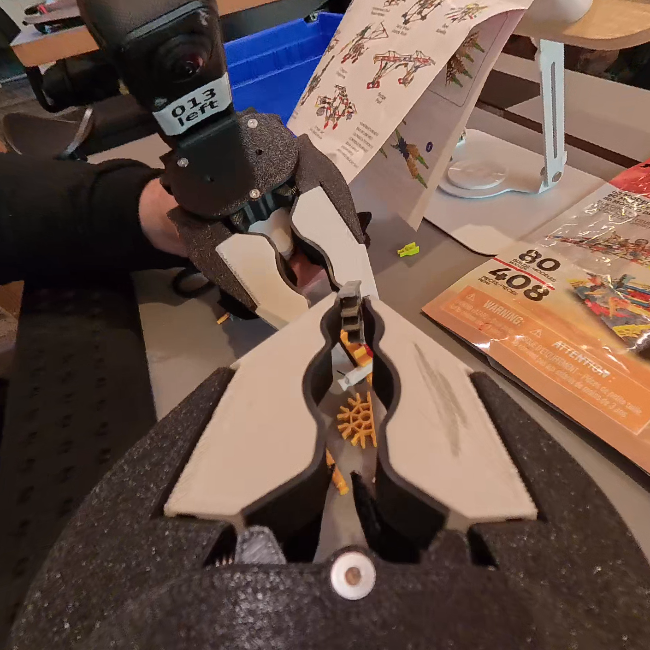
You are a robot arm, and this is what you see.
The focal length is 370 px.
Find the depth of the surface at (35, 284). Roughly is fine.
Approx. 16in.
Is the surface at (579, 146) farther from the camera than the surface at (426, 441)?
Yes.
Depth estimate for the surface at (574, 226), please. Roughly is fine.
Approx. 13in.
In this picture, how far from the camera is the surface at (31, 130)? Roughly is fine.
Approx. 20in.
How far does the surface at (490, 8) lie from the point of view of this shot? Roughly is fine.
Approx. 8in.
Could you check if the surface at (209, 141) is closer to the camera than 6in?
No.
